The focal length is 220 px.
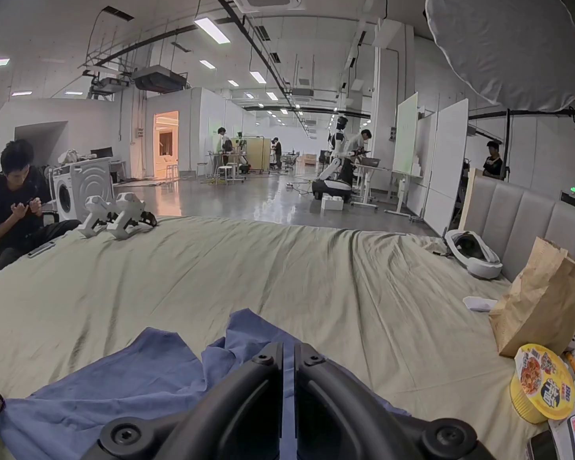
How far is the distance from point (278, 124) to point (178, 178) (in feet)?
11.31

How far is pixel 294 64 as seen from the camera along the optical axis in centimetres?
616.5

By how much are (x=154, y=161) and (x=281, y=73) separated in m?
5.00

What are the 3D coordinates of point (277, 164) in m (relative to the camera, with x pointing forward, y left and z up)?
(6.644, 0.309, 1.994)

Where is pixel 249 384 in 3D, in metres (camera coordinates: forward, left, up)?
(0.067, 0.014, -0.055)

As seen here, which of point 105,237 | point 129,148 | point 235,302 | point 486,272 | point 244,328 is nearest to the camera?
point 244,328

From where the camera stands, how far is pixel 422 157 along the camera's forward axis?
3.18 meters

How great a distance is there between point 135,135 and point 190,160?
2.11 metres

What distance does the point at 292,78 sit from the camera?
6.40 m

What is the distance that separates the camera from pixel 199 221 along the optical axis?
0.94m

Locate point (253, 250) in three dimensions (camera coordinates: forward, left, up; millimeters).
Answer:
(690, 104, -64)

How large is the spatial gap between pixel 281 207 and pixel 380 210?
1.66m

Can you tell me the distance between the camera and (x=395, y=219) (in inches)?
127.70

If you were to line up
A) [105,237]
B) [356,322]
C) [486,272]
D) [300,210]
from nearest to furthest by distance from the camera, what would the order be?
1. [356,322]
2. [486,272]
3. [105,237]
4. [300,210]

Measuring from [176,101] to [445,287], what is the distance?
789.7cm

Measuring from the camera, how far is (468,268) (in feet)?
1.97

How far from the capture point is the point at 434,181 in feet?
8.93

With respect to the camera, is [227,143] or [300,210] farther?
[227,143]

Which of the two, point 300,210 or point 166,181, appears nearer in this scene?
point 300,210

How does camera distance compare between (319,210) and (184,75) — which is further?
(184,75)

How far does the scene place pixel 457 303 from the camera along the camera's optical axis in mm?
452

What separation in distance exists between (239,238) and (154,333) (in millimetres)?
500

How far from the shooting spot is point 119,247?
0.64 m
